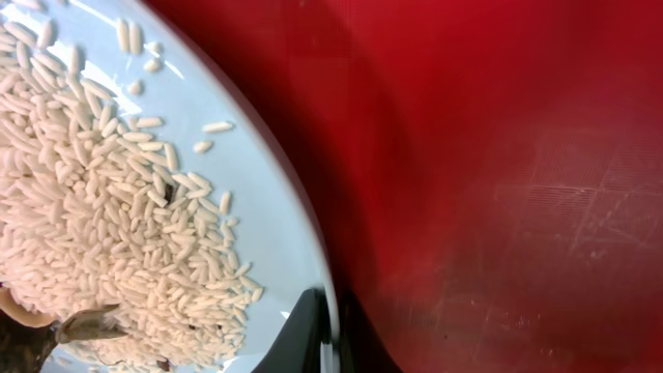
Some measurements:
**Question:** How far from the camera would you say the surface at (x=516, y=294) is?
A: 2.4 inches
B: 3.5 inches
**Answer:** B

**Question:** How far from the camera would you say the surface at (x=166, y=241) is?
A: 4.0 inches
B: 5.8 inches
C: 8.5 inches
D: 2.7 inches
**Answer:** A

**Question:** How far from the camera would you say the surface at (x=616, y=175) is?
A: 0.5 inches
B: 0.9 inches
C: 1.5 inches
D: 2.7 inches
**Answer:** D

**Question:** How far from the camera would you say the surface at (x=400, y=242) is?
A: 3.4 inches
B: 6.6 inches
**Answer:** A

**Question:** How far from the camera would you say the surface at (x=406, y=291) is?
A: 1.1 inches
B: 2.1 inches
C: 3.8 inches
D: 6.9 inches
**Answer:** C

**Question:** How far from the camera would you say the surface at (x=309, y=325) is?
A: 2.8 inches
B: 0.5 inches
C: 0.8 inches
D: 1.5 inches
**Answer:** A

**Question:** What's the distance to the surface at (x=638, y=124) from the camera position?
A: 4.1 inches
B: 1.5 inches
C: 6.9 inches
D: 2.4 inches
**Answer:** D

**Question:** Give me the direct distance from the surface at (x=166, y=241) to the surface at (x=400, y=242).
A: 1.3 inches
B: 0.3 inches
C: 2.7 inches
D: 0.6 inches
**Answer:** C

